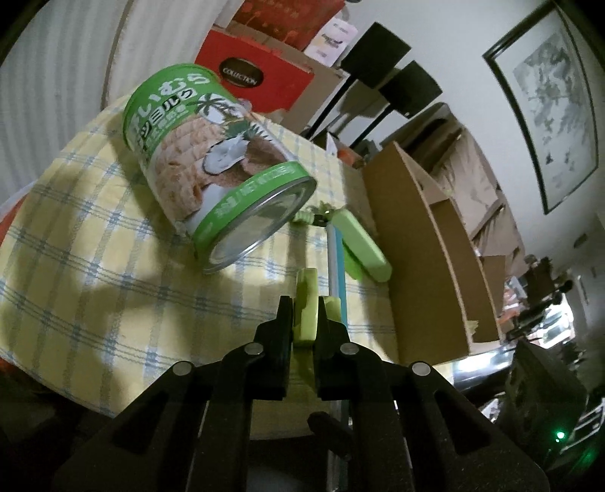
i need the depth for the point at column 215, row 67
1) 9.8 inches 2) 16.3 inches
2) 16.3 inches
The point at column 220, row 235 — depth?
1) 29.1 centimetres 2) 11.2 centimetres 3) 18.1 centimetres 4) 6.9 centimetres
2) 11.2 centimetres
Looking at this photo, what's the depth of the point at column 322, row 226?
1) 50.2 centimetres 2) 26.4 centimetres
2) 26.4 centimetres
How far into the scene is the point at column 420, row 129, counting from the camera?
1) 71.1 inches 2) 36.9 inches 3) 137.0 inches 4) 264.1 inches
2) 36.9 inches
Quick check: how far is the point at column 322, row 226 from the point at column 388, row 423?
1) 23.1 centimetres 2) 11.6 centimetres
1) 23.1 centimetres
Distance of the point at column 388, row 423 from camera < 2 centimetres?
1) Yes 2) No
2) No
